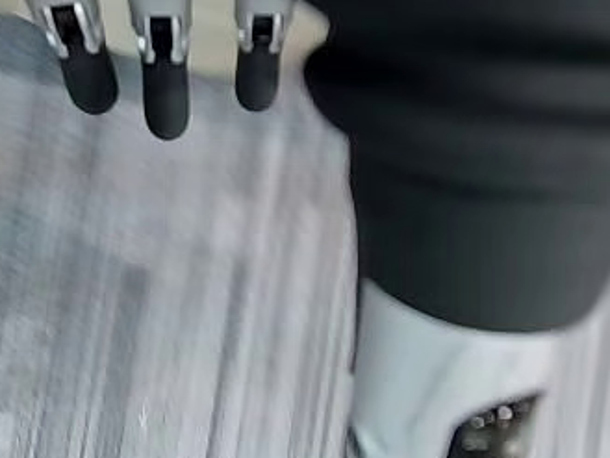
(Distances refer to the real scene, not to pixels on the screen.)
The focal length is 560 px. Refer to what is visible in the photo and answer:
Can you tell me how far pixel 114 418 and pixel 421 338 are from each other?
1.854ft

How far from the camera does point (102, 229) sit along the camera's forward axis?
56.7 cm

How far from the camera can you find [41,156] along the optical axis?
531mm

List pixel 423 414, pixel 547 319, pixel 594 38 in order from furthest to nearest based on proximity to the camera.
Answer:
1. pixel 423 414
2. pixel 547 319
3. pixel 594 38

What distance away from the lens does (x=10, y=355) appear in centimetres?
52.9

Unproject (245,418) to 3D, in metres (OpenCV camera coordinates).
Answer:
(-0.071, 0.224, 0.665)

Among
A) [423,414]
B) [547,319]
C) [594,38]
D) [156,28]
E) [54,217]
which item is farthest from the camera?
[54,217]

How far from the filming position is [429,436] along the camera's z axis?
0.376 ft

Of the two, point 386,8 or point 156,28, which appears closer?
point 386,8

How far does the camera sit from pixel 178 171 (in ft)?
1.989

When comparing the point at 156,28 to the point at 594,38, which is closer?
the point at 594,38

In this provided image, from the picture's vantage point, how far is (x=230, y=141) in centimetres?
63.5

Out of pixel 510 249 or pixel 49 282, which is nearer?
pixel 510 249

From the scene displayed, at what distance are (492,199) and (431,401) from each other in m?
0.059

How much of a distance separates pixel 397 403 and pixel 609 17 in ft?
0.263

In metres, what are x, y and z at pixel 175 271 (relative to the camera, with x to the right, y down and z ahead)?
(-0.145, 0.047, 0.611)

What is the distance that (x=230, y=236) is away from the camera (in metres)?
0.642

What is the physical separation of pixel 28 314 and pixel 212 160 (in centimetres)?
25.6

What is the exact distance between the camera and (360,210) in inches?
2.94

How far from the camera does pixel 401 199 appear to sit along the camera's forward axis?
0.066 meters

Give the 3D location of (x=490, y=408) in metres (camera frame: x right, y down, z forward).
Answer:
(0.033, 0.033, 0.108)

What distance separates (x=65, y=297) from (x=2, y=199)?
0.386ft

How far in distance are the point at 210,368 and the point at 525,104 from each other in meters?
0.623
